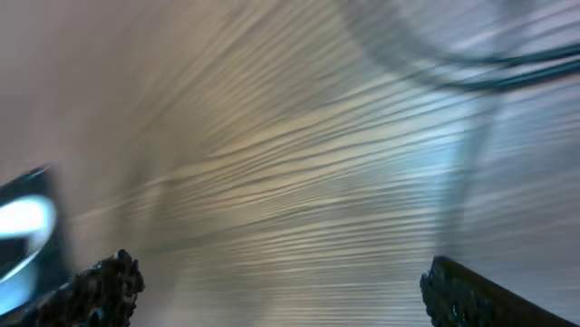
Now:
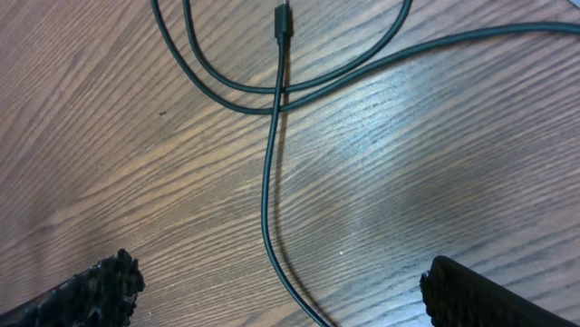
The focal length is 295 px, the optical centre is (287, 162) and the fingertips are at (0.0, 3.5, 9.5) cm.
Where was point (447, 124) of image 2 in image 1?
out of view
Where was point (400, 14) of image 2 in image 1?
out of view
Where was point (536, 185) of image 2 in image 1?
out of view
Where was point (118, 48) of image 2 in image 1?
[284, 6]
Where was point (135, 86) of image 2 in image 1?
[295, 47]
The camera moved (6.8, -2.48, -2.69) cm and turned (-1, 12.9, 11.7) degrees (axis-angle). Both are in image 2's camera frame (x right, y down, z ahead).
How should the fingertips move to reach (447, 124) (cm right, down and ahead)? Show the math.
Same point in image 1: out of view, so can't triangulate
Depth ≈ 17.8 cm
Right of the camera = (x − centre x) × depth ÷ focal length = (447 − 287) × 17.8 ÷ 295 = 9.7 cm
Down from the camera = (y − centre y) × depth ÷ focal length = (124 − 162) × 17.8 ÷ 295 = -2.3 cm
From the fingertips = (right, down, depth) − fingertips = (9.7, -2.3, 17.8) − (0.0, 3.5, 9.5) = (9.7, -5.8, 8.3) cm
Would the fingertips close on that exact spot? no
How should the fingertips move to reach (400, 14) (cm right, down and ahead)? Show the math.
Same point in image 1: out of view, so can't triangulate
Depth ≈ 17.8 cm
Right of the camera = (x − centre x) × depth ÷ focal length = (400 − 287) × 17.8 ÷ 295 = 6.8 cm
Down from the camera = (y − centre y) × depth ÷ focal length = (14 − 162) × 17.8 ÷ 295 = -8.9 cm
From the fingertips = (right, down, depth) − fingertips = (6.8, -8.9, 17.8) − (0.0, 3.5, 9.5) = (6.8, -12.4, 8.3) cm
Would the fingertips close on that exact spot? no
